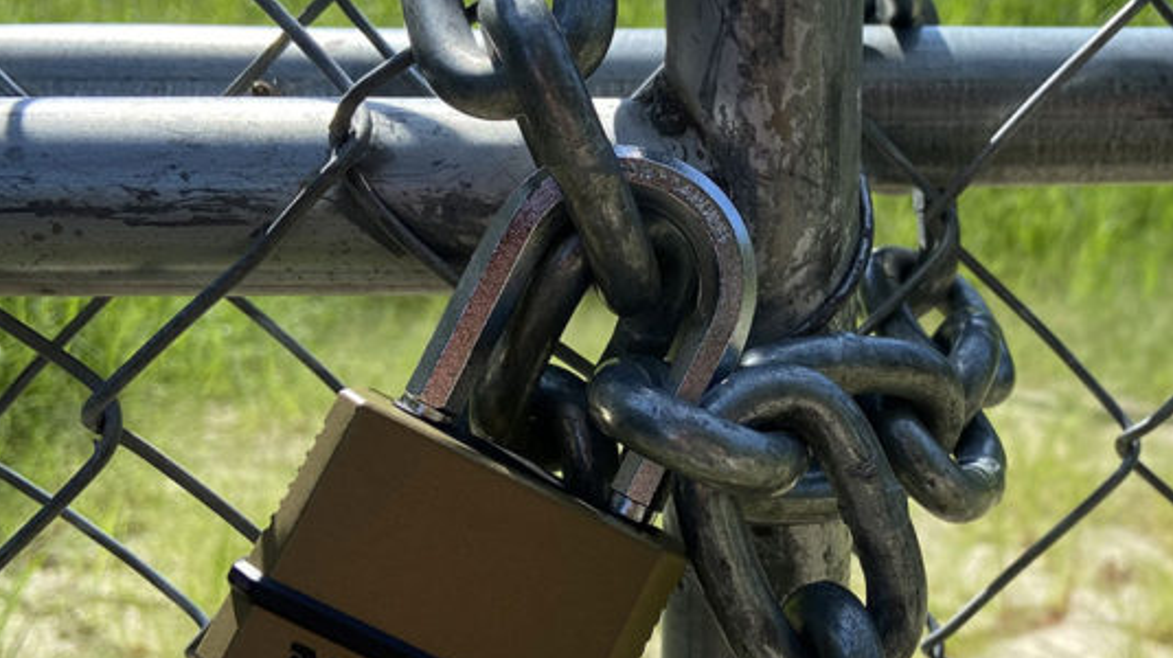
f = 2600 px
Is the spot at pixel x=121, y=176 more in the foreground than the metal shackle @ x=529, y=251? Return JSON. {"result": false}
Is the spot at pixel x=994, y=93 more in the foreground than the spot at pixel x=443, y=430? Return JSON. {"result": false}
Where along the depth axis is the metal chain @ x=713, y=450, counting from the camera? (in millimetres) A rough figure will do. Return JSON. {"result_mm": 312}
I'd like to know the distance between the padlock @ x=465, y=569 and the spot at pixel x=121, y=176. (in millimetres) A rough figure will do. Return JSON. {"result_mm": 99}
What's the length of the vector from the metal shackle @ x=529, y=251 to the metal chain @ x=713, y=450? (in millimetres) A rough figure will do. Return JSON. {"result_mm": 38}
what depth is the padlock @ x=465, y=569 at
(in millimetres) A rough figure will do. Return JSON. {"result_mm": 321}
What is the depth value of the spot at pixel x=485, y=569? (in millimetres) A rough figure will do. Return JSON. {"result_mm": 321}
